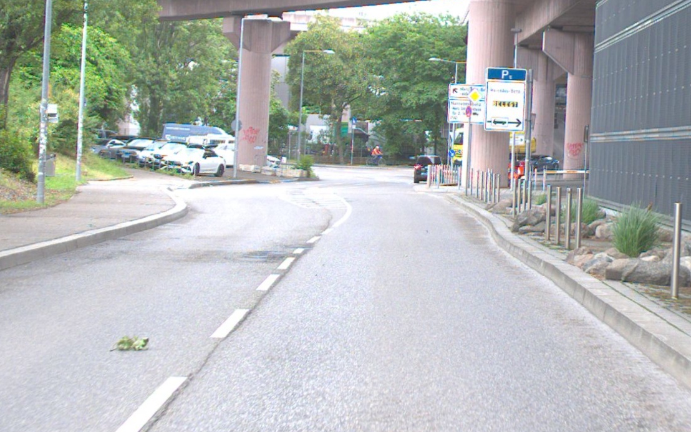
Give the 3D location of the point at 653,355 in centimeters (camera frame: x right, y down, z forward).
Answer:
(231, 104, 1597)

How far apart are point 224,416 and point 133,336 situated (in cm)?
502

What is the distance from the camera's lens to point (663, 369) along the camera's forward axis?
1499 centimetres

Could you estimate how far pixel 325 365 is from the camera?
14.9 metres

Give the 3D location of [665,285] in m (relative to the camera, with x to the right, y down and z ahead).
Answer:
(3.35, 0.72, 22.32)

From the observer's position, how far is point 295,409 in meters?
12.4

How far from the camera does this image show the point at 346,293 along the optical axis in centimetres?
2260

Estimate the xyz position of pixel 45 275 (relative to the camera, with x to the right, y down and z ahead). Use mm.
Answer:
(-3480, 682, 24942)

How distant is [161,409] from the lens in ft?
40.6

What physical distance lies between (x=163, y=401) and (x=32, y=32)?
174 ft

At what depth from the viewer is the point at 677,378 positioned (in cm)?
1460

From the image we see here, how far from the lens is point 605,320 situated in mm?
19273

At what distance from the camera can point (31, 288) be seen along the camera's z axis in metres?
22.6

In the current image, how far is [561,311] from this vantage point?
2053 cm
